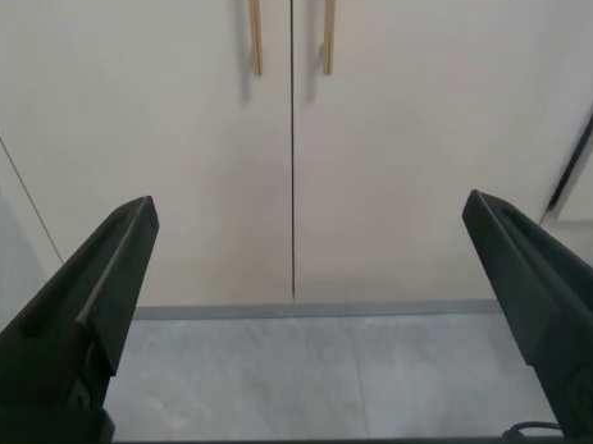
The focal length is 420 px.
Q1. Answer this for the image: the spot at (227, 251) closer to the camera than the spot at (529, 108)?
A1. no

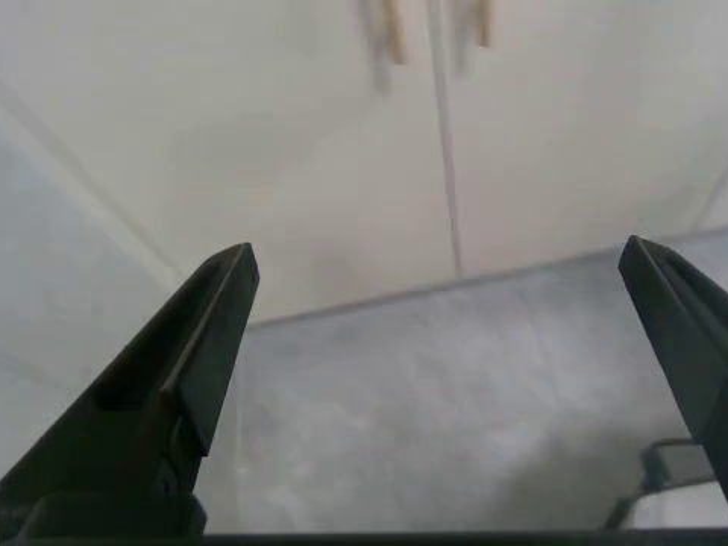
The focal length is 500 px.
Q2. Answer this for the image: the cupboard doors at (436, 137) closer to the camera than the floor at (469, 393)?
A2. yes

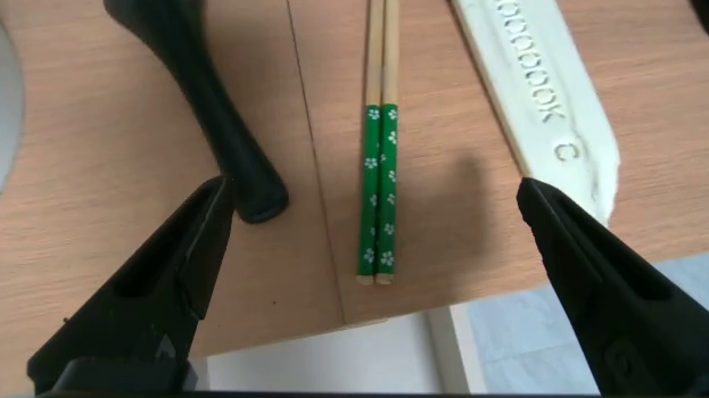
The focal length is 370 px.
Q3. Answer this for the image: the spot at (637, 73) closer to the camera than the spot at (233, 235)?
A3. no

